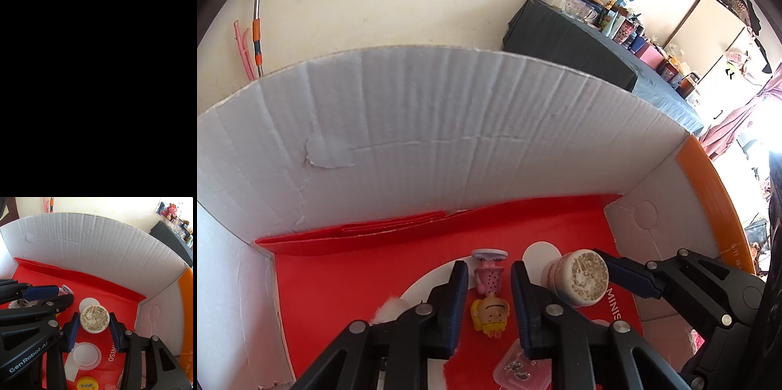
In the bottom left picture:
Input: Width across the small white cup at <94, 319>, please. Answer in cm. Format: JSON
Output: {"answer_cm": 3.3}
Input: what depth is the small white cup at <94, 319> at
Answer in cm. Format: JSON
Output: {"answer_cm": 9.7}
